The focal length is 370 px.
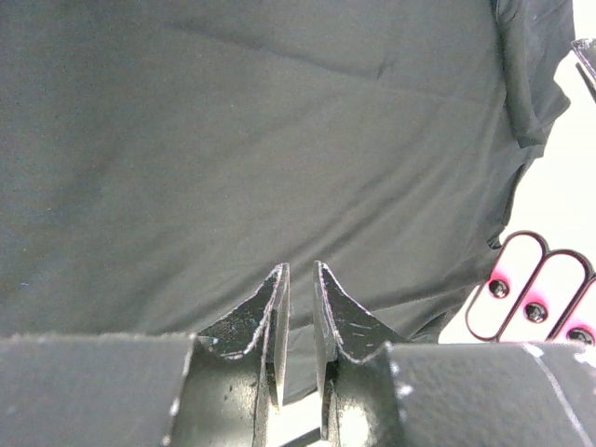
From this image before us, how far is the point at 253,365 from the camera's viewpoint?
7.3 cm

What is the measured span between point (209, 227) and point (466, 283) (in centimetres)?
43.2

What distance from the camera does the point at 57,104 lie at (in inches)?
7.23

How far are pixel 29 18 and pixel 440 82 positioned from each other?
0.302 metres

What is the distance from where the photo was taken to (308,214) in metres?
0.314

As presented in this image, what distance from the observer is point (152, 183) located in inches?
8.99

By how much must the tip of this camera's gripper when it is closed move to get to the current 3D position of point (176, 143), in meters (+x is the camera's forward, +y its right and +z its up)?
(0.076, -0.077, 0.069)

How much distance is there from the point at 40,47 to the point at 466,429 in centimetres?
22.1

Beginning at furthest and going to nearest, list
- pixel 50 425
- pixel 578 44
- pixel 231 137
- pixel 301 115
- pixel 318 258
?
pixel 578 44 → pixel 318 258 → pixel 301 115 → pixel 231 137 → pixel 50 425

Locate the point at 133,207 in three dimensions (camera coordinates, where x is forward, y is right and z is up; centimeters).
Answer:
(22.8, -10.7, 1.1)

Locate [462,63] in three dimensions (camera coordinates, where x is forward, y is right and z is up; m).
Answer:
(0.336, 0.148, 0.149)

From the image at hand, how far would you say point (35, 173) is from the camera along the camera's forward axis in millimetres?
191

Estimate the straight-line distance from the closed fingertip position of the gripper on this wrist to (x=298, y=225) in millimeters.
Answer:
165

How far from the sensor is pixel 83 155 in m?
0.200

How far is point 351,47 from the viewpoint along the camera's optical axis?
0.865 ft

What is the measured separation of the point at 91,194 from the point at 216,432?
196 mm

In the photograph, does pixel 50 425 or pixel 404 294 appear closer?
pixel 50 425

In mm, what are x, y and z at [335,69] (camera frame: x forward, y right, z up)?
(264, 23, 113)

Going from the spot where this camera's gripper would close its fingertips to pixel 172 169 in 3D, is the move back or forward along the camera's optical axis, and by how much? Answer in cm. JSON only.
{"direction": "forward", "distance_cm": 8.2}

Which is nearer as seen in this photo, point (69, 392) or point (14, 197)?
point (69, 392)

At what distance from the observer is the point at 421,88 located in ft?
1.055

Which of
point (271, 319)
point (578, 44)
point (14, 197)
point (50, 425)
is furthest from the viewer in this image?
point (578, 44)

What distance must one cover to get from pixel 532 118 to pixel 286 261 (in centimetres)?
34.9

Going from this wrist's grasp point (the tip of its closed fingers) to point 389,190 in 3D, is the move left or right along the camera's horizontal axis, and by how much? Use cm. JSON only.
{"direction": "right", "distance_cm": 8.6}

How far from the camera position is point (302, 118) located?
10.53 inches

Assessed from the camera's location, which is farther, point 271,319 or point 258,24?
point 258,24

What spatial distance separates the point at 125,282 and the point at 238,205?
0.310ft
